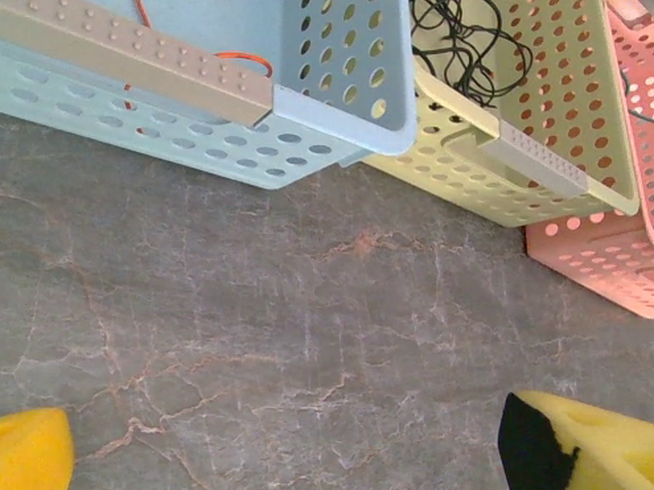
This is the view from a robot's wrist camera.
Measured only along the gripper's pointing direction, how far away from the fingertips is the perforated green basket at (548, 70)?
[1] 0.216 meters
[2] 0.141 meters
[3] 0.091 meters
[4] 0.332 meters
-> 4
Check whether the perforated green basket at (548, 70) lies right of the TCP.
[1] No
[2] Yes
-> 2
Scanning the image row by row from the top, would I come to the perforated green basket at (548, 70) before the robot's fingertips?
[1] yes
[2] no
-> 1
